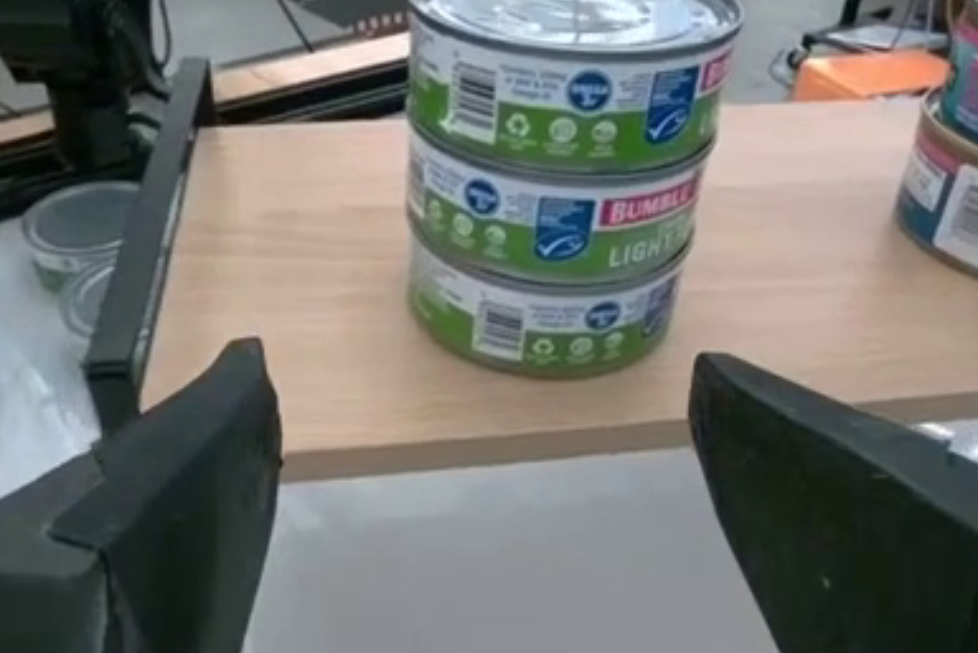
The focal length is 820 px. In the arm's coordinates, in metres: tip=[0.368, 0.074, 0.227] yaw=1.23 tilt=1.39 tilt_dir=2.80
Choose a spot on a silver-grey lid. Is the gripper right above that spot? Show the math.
Silver-grey lid: at (549, 3)
Going straight down, the gripper lands: below the picture
Offset right in the picture ≈ 0.025 m
Offset up in the picture ≈ 0.131 m
Picture right, in the arm's axes = (cos(yaw), sin(yaw)) = (cos(1.23), sin(1.23)) = (0.334, 0.942)
Picture up, in the arm's axes = (-sin(yaw), cos(yaw)) = (-0.942, 0.334)
Move = offset right * picture right + offset up * picture up = 0.025 * (0.334, 0.942) + 0.131 * (-0.942, 0.334) = (-0.115, 0.067) m
Target = tip + move = (0.368, 0.074) + (-0.115, 0.067) = (0.253, 0.141) m
Length of the move = sqrt((-0.115)^2 + 0.067^2) = 0.133 m
Lined up (within 0.02 m)? 0.133 >= 0.02, so no
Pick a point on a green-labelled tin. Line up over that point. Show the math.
Green-labelled tin: at (572, 47)
Going straight down, the gripper lands: below the picture
Offset right in the picture ≈ 0.025 m
Offset up in the picture ≈ 0.096 m
Picture right, in the arm's axes = (cos(yaw), sin(yaw)) = (cos(1.23), sin(1.23)) = (0.334, 0.942)
Picture up, in the arm's axes = (-sin(yaw), cos(yaw)) = (-0.942, 0.334)
Move = offset right * picture right + offset up * picture up = 0.025 * (0.334, 0.942) + 0.096 * (-0.942, 0.334) = (-0.082, 0.056) m
Target = tip + move = (0.368, 0.074) + (-0.082, 0.056) = (0.286, 0.130) m
Length of the move = sqrt((-0.082)^2 + 0.056^2) = 0.099 m
Lined up before the move (within 0.02 m)? 0.099 >= 0.02, so no
